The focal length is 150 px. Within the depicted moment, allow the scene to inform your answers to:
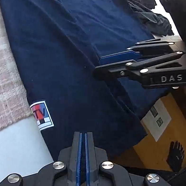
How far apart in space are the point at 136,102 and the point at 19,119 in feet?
0.605

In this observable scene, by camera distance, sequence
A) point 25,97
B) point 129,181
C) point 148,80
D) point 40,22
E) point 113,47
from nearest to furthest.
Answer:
1. point 129,181
2. point 148,80
3. point 25,97
4. point 40,22
5. point 113,47

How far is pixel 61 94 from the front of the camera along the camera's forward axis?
18.0cm

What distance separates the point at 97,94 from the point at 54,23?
0.140m

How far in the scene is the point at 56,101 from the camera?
0.174 meters

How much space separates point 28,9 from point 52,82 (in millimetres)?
152

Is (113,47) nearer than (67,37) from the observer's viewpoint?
No

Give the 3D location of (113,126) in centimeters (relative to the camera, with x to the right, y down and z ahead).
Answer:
(2.8, 4.6, 19.3)

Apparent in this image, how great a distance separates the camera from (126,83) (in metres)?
0.250

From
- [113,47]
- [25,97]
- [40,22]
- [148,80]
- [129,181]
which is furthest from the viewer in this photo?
[113,47]

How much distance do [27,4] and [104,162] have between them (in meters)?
0.279

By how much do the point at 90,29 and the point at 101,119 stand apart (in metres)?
0.179

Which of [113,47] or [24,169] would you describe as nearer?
[24,169]

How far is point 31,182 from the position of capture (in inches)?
2.42

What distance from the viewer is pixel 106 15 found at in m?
0.326

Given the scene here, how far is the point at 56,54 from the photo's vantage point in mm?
200

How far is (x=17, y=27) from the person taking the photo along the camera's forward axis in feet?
0.620

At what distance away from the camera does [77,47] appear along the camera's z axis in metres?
0.218

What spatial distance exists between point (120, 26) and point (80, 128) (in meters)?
0.271

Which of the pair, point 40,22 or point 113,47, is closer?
point 40,22

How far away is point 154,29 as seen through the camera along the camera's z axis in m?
0.419

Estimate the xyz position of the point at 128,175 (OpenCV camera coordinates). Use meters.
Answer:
(0.019, 0.042, 0.065)

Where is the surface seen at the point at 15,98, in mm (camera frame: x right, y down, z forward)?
(-93, 6, 159)
